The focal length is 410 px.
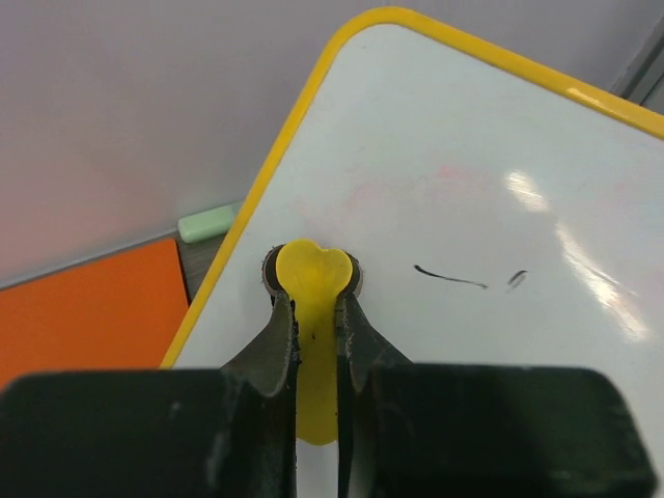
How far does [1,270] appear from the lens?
303 mm

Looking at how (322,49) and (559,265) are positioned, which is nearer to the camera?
(559,265)

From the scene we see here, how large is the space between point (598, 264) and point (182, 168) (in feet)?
0.89

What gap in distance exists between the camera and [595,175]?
5.38 inches

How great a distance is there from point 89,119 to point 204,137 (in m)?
0.07

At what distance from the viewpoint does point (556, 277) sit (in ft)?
0.47

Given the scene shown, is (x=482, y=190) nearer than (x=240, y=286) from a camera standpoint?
Yes

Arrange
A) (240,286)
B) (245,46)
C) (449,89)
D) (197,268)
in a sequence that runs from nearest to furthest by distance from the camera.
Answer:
(449,89)
(240,286)
(245,46)
(197,268)

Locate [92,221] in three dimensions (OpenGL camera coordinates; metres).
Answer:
(-0.182, 0.023, -0.306)

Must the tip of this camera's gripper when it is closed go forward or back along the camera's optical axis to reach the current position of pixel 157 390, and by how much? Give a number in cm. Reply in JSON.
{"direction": "back", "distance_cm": 11.7}

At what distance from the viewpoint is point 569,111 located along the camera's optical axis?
0.459ft

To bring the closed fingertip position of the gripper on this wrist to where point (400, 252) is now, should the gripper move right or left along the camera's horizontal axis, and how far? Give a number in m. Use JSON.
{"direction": "right", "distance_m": 0.031}

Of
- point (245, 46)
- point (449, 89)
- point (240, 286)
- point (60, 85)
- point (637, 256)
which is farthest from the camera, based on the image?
point (245, 46)

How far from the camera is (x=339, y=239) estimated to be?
173mm

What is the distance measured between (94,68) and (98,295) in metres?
0.16

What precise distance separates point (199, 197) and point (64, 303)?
12.6cm

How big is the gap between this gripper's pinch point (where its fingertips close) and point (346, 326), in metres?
0.04

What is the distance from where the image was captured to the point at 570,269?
0.459 ft

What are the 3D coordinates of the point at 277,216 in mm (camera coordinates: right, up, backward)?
(-25, 16, -183)

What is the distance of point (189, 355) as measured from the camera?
20.1cm

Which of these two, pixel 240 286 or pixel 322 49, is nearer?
pixel 240 286

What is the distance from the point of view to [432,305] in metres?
0.16

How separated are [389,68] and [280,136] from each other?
2.17 inches

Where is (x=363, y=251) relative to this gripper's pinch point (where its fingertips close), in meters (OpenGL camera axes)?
(0.016, 0.018, -0.020)

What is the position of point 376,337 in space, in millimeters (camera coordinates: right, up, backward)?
(11, -22, -102)

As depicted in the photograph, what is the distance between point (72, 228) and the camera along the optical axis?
0.994 feet

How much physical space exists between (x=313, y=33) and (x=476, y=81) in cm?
15.3
